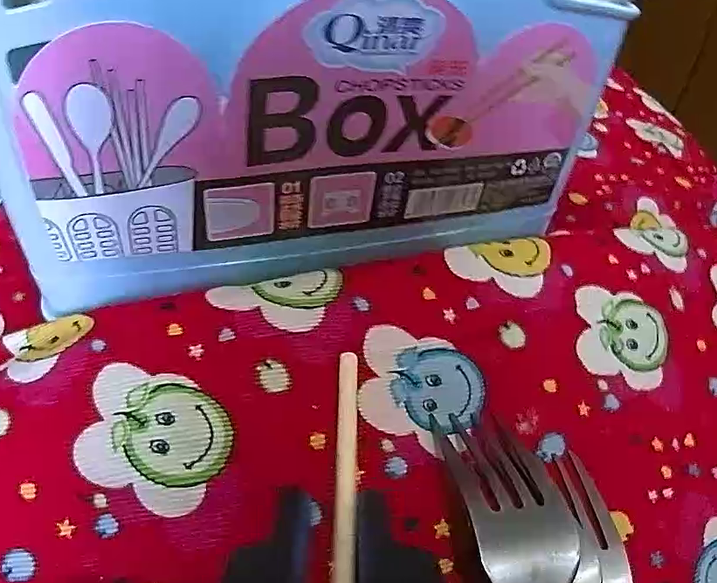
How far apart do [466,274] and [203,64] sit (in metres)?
0.10

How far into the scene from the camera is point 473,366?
15.3 centimetres

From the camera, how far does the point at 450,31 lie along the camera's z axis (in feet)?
0.39

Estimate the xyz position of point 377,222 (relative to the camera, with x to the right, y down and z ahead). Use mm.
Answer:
(6, -21, 162)

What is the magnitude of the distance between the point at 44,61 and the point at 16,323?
99 mm

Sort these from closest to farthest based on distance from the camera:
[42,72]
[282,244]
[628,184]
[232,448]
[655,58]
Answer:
1. [42,72]
2. [232,448]
3. [282,244]
4. [628,184]
5. [655,58]

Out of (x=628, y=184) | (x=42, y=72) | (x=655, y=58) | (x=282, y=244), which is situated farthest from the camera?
(x=655, y=58)

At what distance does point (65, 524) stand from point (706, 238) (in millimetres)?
257

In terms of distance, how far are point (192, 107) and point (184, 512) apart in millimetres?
94

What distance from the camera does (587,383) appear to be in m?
0.15

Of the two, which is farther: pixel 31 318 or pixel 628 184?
pixel 628 184

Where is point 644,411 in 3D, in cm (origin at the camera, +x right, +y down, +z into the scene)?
(9.1, 3.5, 15.0)

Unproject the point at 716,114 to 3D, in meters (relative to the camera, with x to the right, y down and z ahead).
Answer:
(0.634, -0.337, 0.775)

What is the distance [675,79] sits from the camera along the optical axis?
0.88 metres

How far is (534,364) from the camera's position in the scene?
0.513 feet

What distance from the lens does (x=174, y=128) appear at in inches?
4.66

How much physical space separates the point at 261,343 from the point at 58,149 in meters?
0.07

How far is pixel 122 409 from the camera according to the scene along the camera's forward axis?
12.2 cm

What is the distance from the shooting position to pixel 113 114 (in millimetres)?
111

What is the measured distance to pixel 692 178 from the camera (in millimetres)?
261

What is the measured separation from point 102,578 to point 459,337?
0.12 m

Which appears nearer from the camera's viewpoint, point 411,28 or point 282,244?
point 411,28

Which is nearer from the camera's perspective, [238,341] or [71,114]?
[71,114]
